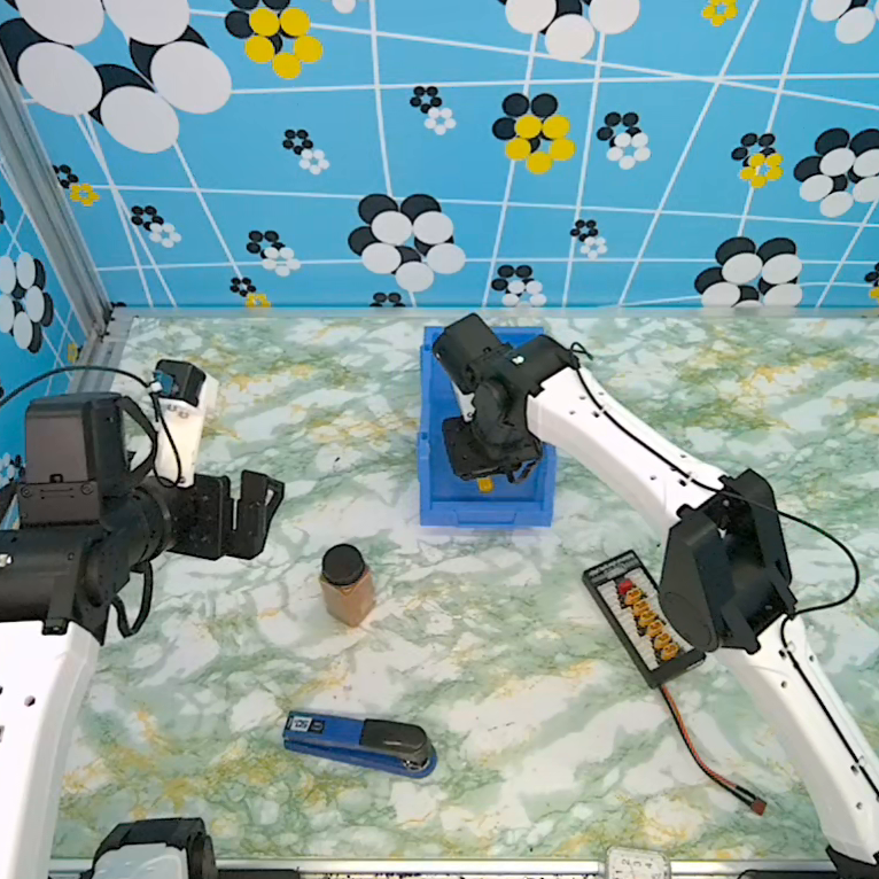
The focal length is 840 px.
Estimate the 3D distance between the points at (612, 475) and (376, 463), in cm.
43.0
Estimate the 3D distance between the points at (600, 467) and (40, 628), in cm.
43.6
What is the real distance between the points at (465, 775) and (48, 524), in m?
0.497
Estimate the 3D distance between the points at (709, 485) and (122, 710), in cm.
63.4
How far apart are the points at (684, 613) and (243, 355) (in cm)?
73.4
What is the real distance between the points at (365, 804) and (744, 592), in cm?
42.5
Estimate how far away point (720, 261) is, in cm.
120.3
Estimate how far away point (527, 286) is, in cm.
123.8
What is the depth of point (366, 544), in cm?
99.2
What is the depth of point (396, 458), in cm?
106.4
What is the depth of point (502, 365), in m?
0.765
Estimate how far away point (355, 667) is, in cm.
89.9
